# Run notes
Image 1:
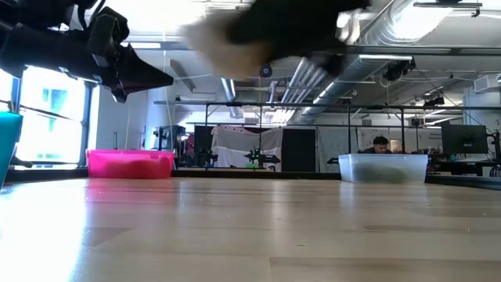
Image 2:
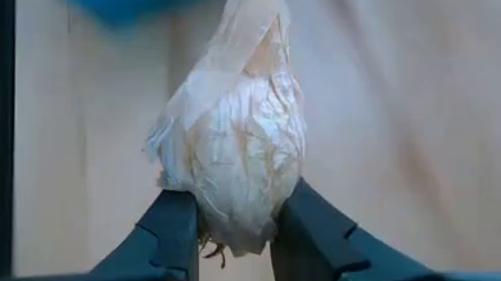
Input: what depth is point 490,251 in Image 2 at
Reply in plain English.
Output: About 187 mm.
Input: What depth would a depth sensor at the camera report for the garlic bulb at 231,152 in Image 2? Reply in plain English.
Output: Approximately 87 mm.
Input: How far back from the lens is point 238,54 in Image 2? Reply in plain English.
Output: 98 mm from the camera.
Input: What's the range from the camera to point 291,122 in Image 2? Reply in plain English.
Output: Estimated at 94 mm.
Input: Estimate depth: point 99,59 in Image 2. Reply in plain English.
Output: 261 mm from the camera.
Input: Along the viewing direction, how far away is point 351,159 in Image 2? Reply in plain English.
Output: Close to 210 mm.
